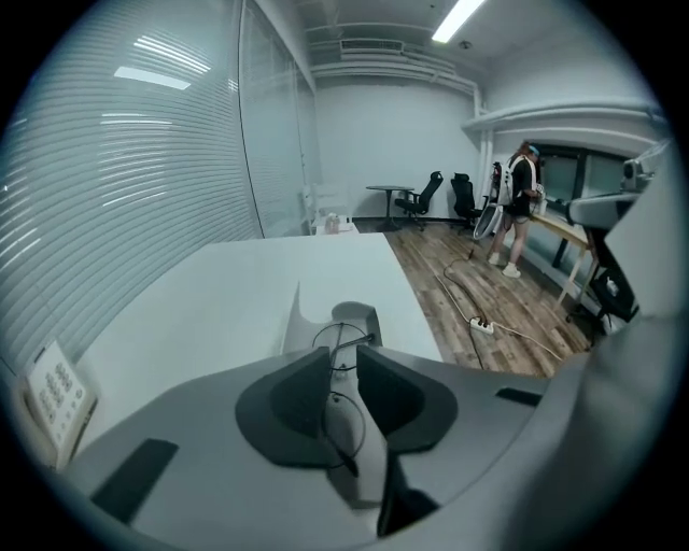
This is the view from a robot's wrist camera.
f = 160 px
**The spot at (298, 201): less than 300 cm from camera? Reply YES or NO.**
YES

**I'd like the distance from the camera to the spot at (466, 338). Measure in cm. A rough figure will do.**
Looks like 86 cm.

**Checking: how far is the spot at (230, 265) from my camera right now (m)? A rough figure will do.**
Estimated at 0.33 m.

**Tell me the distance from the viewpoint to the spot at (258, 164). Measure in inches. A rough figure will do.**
31 in.

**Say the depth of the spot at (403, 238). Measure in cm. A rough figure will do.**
Somewhere near 225 cm.

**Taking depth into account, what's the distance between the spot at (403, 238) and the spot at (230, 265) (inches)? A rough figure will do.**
About 90 in, straight-line.

